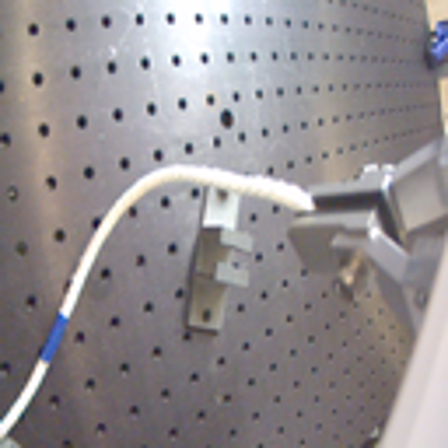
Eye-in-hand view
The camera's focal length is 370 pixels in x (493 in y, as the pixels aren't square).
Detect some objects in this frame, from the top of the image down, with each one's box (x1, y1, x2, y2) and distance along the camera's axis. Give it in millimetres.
blue object: [427, 21, 448, 66], 500 mm
metal bracket: [189, 189, 252, 332], 241 mm
blue object: [42, 315, 66, 364], 197 mm

